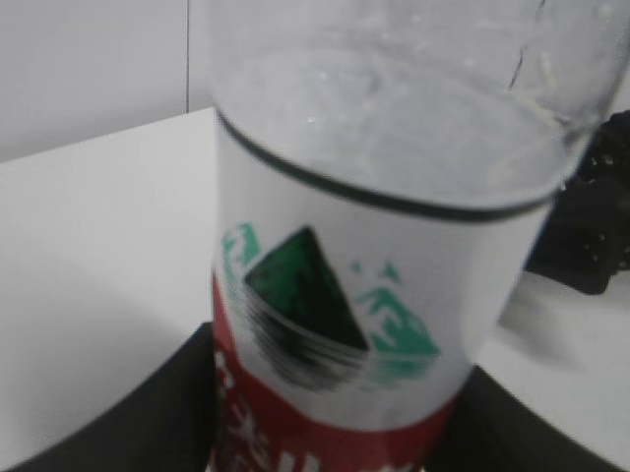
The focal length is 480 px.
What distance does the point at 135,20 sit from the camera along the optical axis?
34.3cm

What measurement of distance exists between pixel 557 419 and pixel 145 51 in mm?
344

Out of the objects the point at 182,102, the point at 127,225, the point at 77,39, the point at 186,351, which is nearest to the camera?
the point at 186,351

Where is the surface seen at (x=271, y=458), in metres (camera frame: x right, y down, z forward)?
(-0.007, 0.039, 0.080)

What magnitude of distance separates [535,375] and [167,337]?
0.159 meters

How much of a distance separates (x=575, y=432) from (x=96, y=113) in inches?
13.41

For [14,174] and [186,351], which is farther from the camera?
[14,174]

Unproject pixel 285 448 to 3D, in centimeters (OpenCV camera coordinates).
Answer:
(-0.5, 3.6, 7.8)

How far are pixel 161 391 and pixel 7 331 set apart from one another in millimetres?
141

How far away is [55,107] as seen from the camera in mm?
321

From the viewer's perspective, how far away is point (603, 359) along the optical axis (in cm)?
23.1

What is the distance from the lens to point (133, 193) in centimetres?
29.2

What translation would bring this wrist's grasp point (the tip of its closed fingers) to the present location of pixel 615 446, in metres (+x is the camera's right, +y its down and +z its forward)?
(0.114, 0.056, 0.067)

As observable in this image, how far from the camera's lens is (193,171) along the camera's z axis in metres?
0.328

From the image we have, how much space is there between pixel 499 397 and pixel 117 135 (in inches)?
13.18

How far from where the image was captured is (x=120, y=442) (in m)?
0.071

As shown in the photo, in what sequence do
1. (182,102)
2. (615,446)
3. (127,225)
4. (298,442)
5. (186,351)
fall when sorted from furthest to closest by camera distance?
(182,102)
(127,225)
(615,446)
(186,351)
(298,442)

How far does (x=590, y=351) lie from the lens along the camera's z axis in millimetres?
234

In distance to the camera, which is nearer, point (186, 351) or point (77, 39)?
point (186, 351)

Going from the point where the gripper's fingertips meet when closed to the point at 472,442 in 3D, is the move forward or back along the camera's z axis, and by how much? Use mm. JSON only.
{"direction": "back", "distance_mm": 39}

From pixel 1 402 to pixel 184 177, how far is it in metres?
0.180

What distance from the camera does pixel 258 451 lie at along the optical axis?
0.082 metres

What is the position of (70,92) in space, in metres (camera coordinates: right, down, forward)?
(-0.163, -0.085, 0.325)

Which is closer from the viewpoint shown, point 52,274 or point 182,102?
point 52,274

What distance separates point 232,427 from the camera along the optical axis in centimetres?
8.6

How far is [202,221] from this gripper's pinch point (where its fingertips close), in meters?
0.174

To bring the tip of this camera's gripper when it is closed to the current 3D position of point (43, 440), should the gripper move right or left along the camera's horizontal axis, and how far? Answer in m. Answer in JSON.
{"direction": "left", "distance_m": 0.089}
